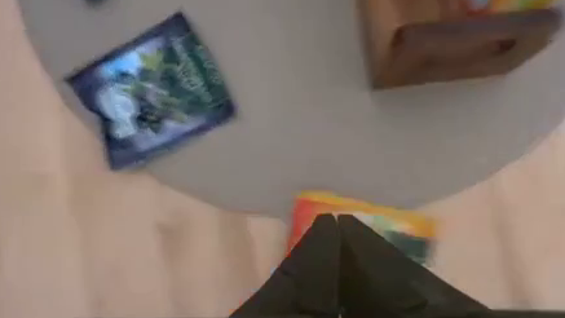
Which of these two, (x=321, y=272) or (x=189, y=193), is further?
(x=189, y=193)

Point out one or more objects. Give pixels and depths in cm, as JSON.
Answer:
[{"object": "orange packet", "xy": [385, 222], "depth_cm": 21.8}]

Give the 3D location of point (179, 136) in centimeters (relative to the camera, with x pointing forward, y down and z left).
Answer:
(23.1, -1.2, 5.6)

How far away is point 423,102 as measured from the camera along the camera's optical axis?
0.227 meters

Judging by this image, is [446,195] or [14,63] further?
[14,63]

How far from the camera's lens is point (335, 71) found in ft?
0.768

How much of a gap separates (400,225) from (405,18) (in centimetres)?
11.2

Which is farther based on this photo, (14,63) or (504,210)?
(14,63)

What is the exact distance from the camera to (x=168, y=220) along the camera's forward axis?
0.763ft

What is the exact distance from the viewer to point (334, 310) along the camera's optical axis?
6.1 cm

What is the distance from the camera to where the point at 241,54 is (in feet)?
0.788

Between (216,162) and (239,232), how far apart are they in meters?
0.040

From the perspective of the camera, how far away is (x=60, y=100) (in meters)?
0.247

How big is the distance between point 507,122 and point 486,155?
2.2cm

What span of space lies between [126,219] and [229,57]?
4.23 inches

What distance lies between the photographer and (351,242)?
0.086m

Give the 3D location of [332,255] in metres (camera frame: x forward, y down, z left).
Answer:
(0.079, 0.018, -0.010)

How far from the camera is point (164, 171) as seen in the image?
0.767 ft
